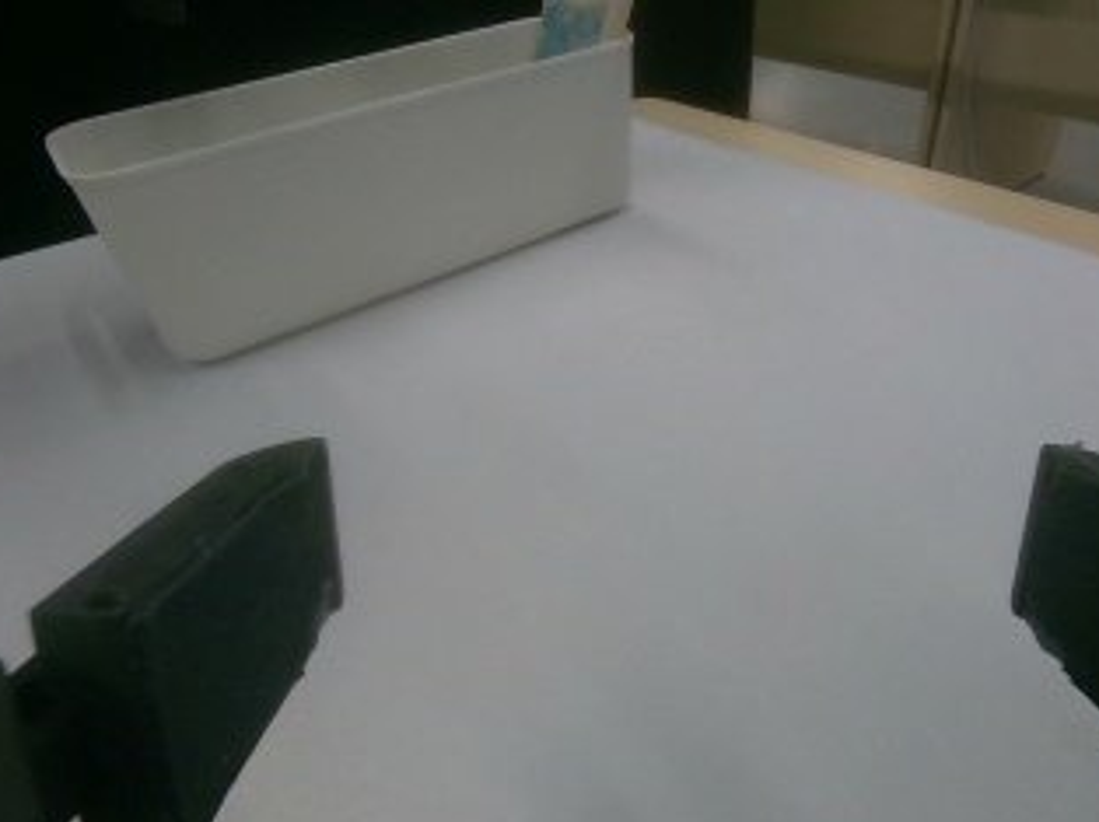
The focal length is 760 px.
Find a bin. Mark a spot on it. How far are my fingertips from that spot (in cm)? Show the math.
Where the fingertips would meet: pixel (664, 464), depth ≈ 11.2 cm
Bin: pixel (355, 173), depth ≈ 34.4 cm
Ahead = object depth − fingertip depth = 34.4 − 11.2 = 23.2 cm
Right of the fingertips ≈ -12.2 cm
Down from the fingertips ≈ -11.8 cm
Distance = √(ahead² + right² + down²) = √(23.2² + (-12.2)² + (-11.8)²) = 28.7 cm
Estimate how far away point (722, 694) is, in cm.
20.5
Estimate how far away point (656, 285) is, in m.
0.382
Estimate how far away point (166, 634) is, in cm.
6.1
